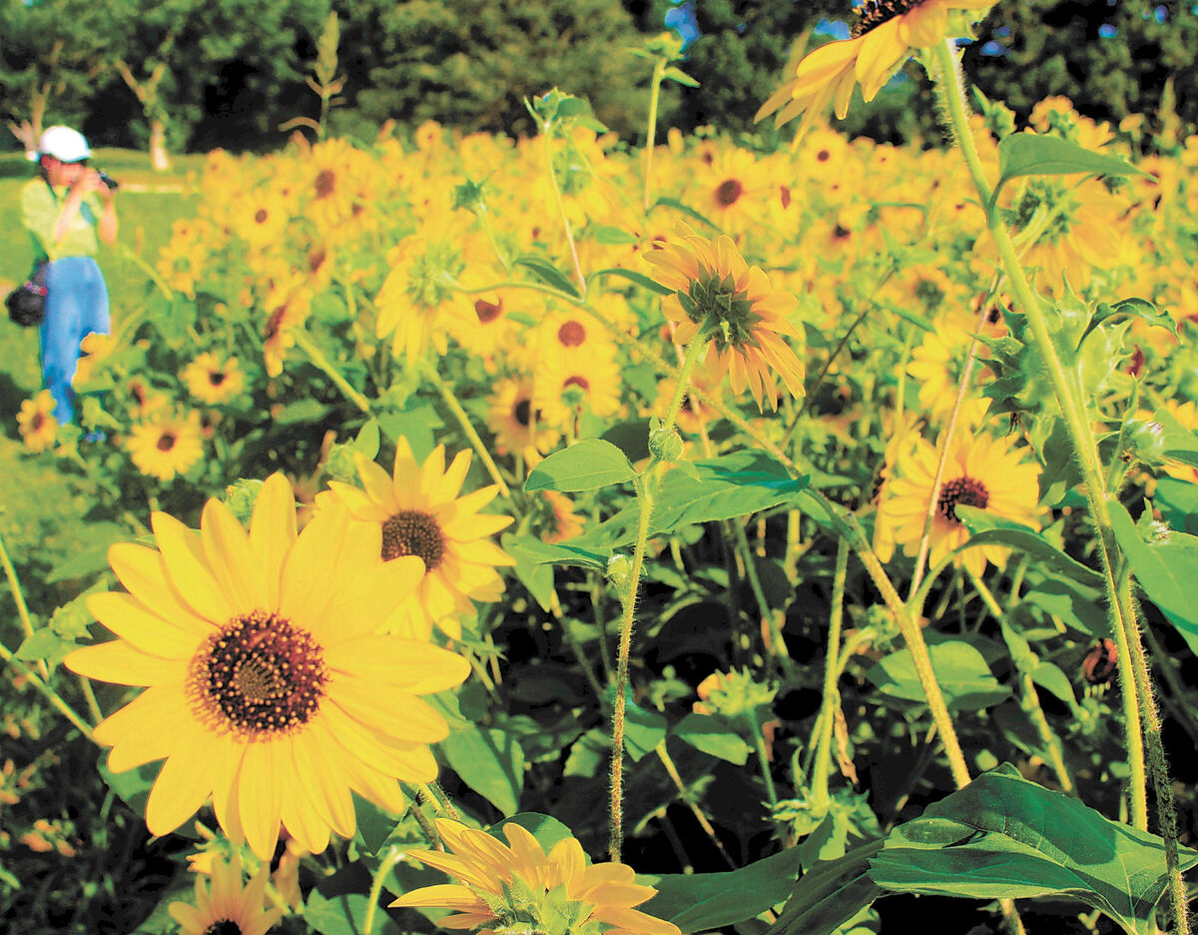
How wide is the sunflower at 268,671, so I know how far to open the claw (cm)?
11.3
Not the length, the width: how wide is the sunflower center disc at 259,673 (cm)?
3.8
